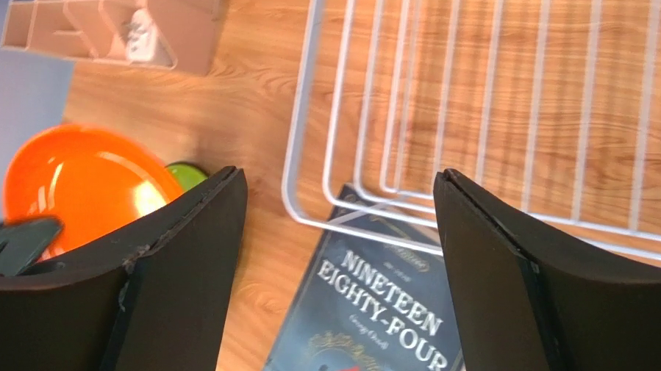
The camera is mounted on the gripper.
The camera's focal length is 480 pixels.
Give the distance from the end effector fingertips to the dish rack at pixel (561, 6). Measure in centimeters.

About 24.9 centimeters straight-line.

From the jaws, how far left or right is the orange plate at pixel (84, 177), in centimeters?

I'd say 17.3 centimeters left.

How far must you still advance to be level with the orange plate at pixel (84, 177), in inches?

Roughly 3.7 inches ahead of the tips.

